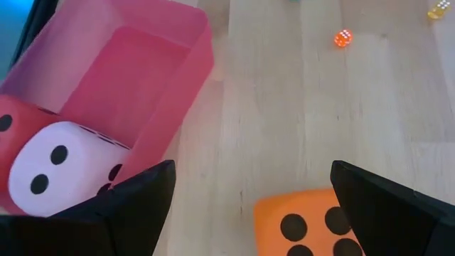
Operator: Which way should the pink tray at <112, 67> slide to get farther from the centre of the photo, left or right?
Robot: left
Operator: To push the orange die at <343, 38> out of the shot without it ever being centred, should the camera turn right or left?
Robot: left
Operator: Is more or less of the pink tray at <112, 67> found on the photo's left half than on its right half?
Robot: more
Operator: From the camera, which is not to the right of the other, the red die at <24, 117> or the orange die at <343, 38>?
Robot: the red die
Operator: Turn this photo upside down. Is the red die at <24, 117> then to the left or right of the gripper?
Robot: right
